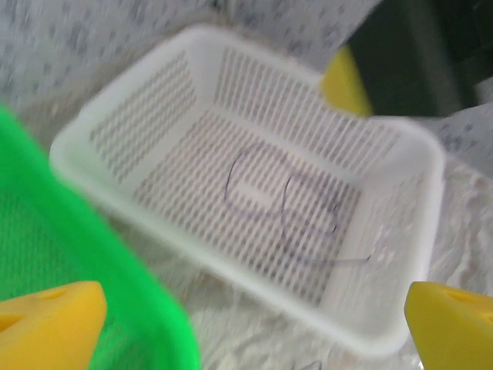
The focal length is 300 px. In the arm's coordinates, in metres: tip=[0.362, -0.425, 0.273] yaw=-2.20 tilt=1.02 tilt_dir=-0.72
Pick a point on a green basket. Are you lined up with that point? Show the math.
Green basket: pixel (55, 242)
Going straight down, the gripper lands at: (217, 353)
Offset right in the picture ≈ -0.181 m
Offset up in the picture ≈ 0.101 m
Picture right, in the arm's axes = (cos(yaw), sin(yaw)) = (cos(-2.20), sin(-2.20)) = (-0.589, -0.808)
Picture up, in the arm's axes = (-sin(yaw), cos(yaw)) = (0.808, -0.589)
Move = offset right × picture right + offset up × picture up = -0.181 × (-0.589, -0.808) + 0.101 × (0.808, -0.589) = (0.188, 0.087) m
Target = tip + move = (0.362, -0.425) + (0.188, 0.087) = (0.550, -0.338) m
Length of the move = √(0.188² + 0.087²) = 0.207 m
Lined up (within 0.02 m)? 0.207 ≥ 0.02, so no
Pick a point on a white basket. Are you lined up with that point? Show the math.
White basket: pixel (212, 146)
Going straight down, the gripper lands at: (217, 353)
Offset right in the picture ≈ -0.022 m
Offset up in the picture ≈ 0.250 m
Picture right, in the arm's axes = (cos(yaw), sin(yaw)) = (cos(-2.20), sin(-2.20)) = (-0.589, -0.808)
Picture up, in the arm's axes = (-sin(yaw), cos(yaw)) = (0.808, -0.589)
Move = offset right × picture right + offset up × picture up = -0.022 × (-0.589, -0.808) + 0.250 × (0.808, -0.589) = (0.215, -0.129) m
Target = tip + move = (0.362, -0.425) + (0.215, -0.129) = (0.577, -0.554) m
Length of the move = √(0.215² + (-0.129)²) = 0.251 m
Lined up (within 0.02 m)? 0.251 ≥ 0.02, so no
